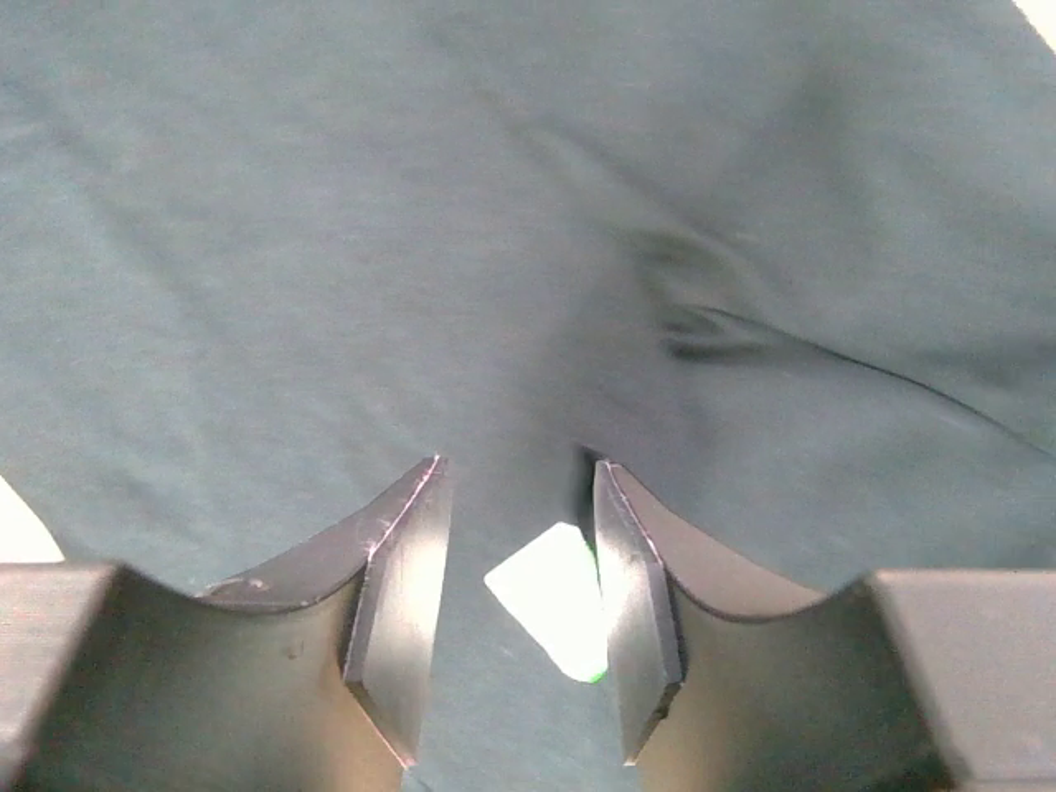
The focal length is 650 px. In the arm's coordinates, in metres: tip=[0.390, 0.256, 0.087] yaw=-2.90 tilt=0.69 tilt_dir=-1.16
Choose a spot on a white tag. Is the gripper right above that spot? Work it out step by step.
White tag: at (548, 586)
Spot straight below the gripper: (551, 409)
Error right in the picture ≈ -0.001 m
Error up in the picture ≈ -0.066 m
Picture right, in the arm's axes = (cos(yaw), sin(yaw)) = (cos(-2.90), sin(-2.90)) = (-0.971, -0.239)
Picture up, in the arm's axes = (-sin(yaw), cos(yaw)) = (0.239, -0.971)
Move = error right * picture right + error up * picture up = -0.001 * (-0.971, -0.239) + (-0.066) * (0.239, -0.971) = (-0.015, 0.064) m
Target = tip + move = (0.390, 0.256) + (-0.015, 0.064) = (0.375, 0.320) m
Length of the move = sqrt((-0.015)^2 + 0.064^2) = 0.066 m
Lined up (within 0.02 m)? 0.066 >= 0.02, so no
